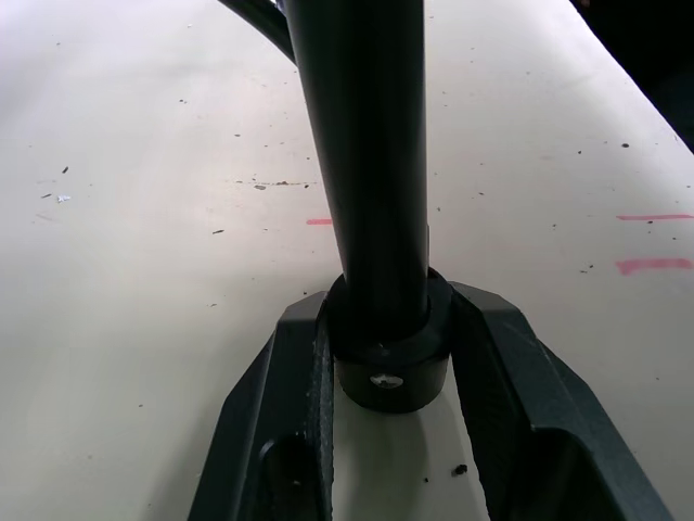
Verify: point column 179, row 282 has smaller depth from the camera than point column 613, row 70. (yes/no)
Yes

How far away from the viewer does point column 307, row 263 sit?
~122 mm

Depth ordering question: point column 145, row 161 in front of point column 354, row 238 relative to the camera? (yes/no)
No

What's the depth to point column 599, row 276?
~117 mm

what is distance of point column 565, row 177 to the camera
~144 mm

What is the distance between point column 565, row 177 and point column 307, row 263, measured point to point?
~94 mm

